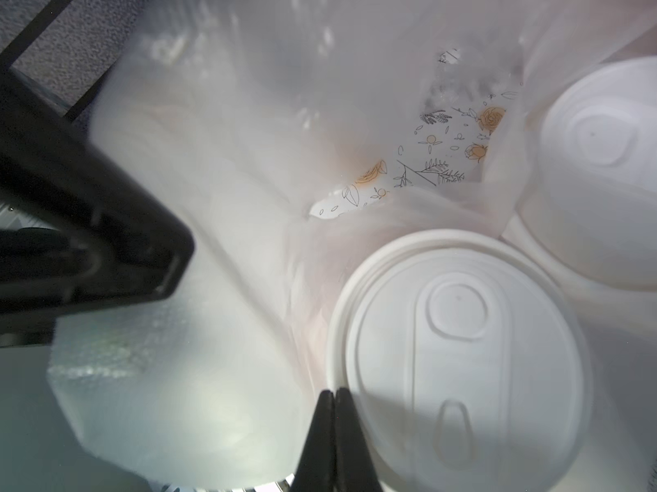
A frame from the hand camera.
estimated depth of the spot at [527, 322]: 9.5 centimetres
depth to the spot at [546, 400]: 8.8 centimetres
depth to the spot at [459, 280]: 9.9 centimetres
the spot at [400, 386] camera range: 9.4 centimetres
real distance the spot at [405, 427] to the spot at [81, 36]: 57.6 centimetres
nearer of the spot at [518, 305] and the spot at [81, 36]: The spot at [518, 305]
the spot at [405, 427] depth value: 9.0 centimetres
